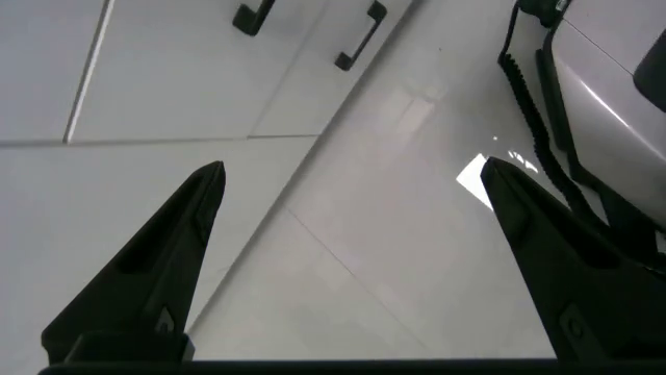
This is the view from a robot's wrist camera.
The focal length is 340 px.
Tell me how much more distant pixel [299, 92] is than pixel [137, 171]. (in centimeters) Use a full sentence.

From the camera, pixel [299, 92] is more distant than pixel [137, 171] by 10.5 centimetres.

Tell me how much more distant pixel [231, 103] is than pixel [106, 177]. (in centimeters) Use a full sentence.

From the camera, pixel [231, 103] is more distant than pixel [106, 177] by 5.0 centimetres.

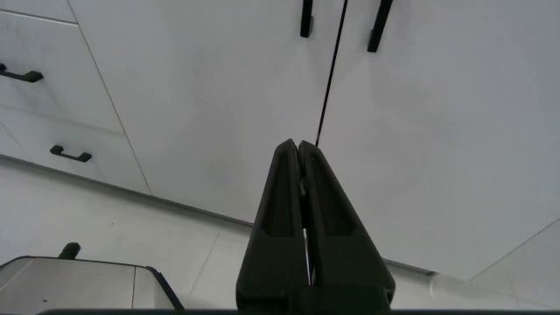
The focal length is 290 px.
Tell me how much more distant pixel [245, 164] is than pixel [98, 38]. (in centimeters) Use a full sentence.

From the camera, pixel [245, 164] is more distant than pixel [98, 38] by 13.0 centimetres.

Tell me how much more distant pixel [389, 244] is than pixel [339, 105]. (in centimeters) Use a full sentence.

From the camera, pixel [389, 244] is more distant than pixel [339, 105] by 20.7 centimetres.

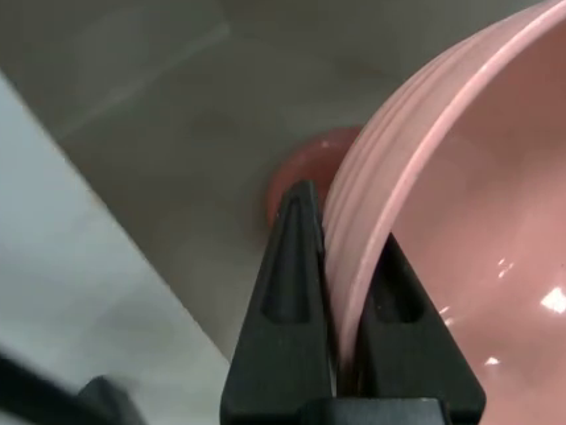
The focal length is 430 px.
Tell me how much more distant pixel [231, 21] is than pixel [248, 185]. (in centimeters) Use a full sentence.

From the camera, pixel [231, 21] is more distant than pixel [248, 185] by 18.1 centimetres.

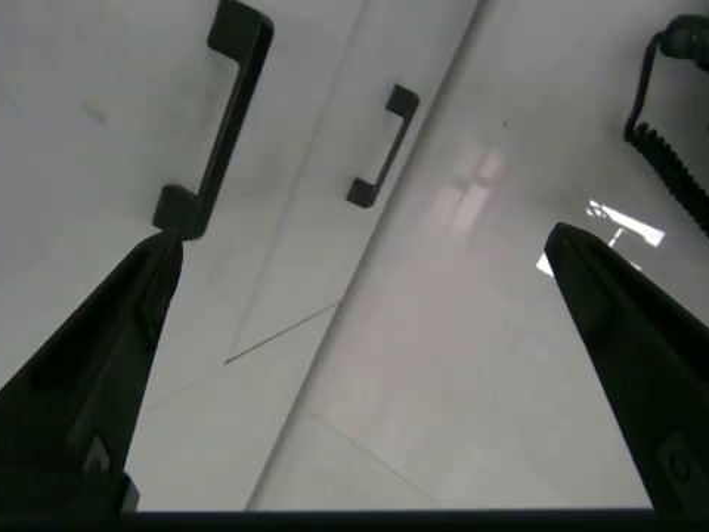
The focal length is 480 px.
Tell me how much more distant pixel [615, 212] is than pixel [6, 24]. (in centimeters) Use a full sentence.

From the camera, pixel [615, 212] is more distant than pixel [6, 24] by 39.8 centimetres.

